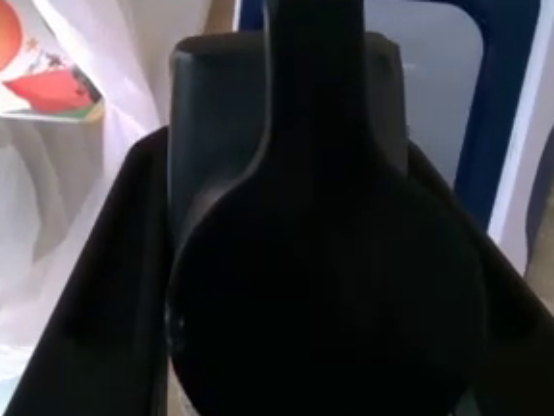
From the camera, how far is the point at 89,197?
0.31m

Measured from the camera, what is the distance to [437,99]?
0.16 meters

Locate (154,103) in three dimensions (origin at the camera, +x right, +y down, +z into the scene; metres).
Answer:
(-0.044, -0.038, 0.224)

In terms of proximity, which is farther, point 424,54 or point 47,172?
point 47,172

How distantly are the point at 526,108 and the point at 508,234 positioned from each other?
3.2cm

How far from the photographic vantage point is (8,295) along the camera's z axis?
29.4 cm

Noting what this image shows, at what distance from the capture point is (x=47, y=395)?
7.2 centimetres

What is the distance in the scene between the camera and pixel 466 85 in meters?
0.16

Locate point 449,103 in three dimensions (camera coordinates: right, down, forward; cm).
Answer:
(4.2, -2.6, 15.9)

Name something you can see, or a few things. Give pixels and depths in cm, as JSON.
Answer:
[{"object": "scanner", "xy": [533, 24], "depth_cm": 14.7}]

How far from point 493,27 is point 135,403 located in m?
0.12

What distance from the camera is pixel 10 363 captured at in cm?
25.9

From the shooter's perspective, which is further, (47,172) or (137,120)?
(47,172)

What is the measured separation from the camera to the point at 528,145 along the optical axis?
0.15 metres

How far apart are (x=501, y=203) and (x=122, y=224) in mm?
96

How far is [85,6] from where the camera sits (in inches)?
7.78
